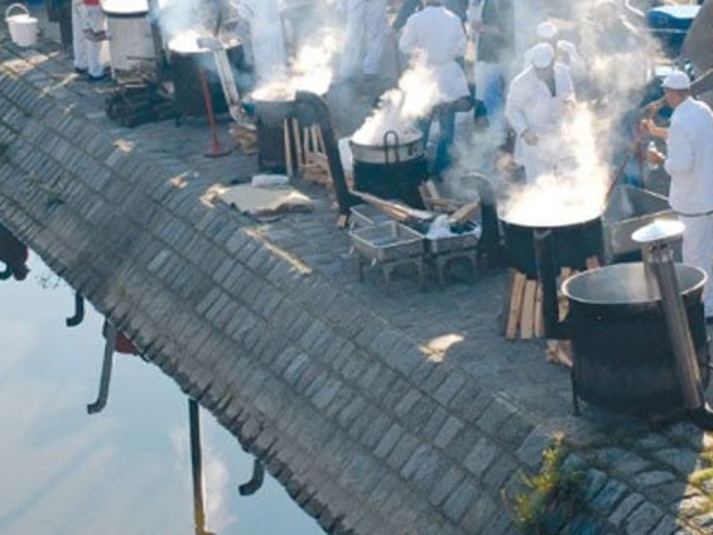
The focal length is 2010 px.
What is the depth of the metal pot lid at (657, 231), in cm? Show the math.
Edge pixels: (632, 233), (684, 228)
Physical size ≈ 29.9 cm
Apparent size = sqrt((684 - 632)^2 + (233 - 228)^2) = 52 px
Distance from the camera = focal length * physical size / apparent size = 2010 * 29.9 / 52 = 1155.8 cm
